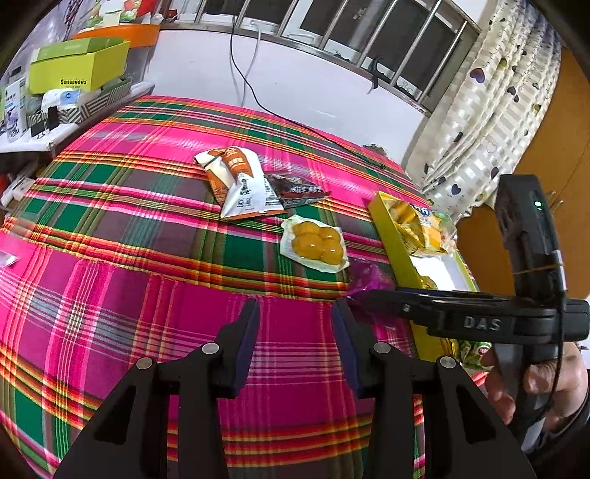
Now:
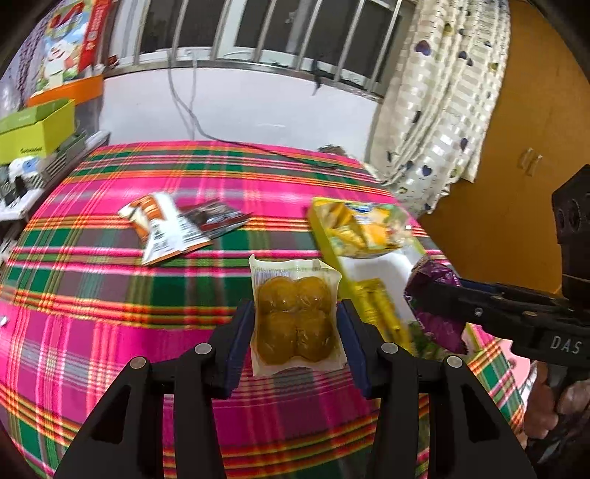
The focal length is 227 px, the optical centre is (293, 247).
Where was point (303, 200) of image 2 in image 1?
[362, 191]
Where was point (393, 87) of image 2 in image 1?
[443, 105]
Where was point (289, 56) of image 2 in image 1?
[351, 51]
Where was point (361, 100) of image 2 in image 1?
[410, 109]
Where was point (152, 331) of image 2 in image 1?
[226, 294]
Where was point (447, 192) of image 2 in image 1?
[469, 213]
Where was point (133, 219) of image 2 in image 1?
[208, 169]
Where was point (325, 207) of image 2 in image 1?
[388, 202]
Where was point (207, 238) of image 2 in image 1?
[282, 207]
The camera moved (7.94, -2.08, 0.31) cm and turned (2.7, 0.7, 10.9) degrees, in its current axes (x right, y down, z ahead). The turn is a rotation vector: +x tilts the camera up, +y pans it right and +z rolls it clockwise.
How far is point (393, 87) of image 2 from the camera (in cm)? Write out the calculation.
Match in image 1: (443, 105)
Lens distortion: too large to triangulate
Depth by eye ≈ 58.2 cm
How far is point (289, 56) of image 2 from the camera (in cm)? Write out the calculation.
Match in image 1: (351, 51)
Lens distortion: too large to triangulate
Depth by eye ≈ 57.4 cm
